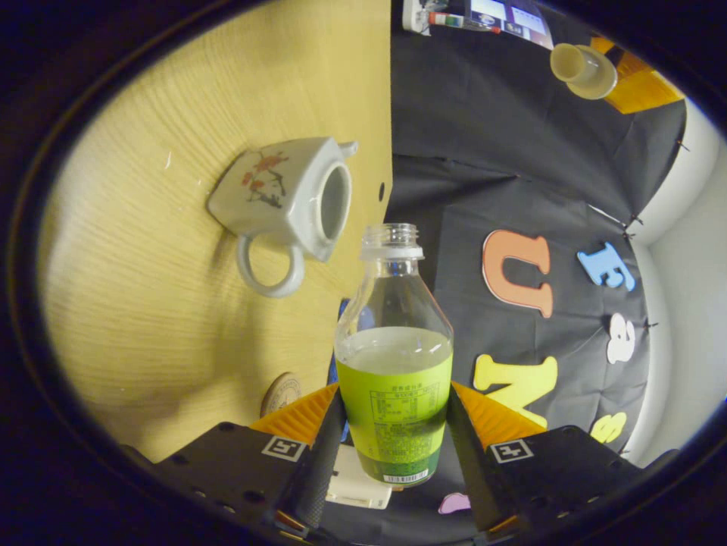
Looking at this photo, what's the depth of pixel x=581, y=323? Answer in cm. 61 cm
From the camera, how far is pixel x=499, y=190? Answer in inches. 34 in
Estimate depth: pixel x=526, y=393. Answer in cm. 50 cm
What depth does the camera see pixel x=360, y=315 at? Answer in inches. 4 in
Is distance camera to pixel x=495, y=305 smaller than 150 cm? yes
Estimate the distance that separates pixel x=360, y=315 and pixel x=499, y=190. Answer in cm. 105 cm
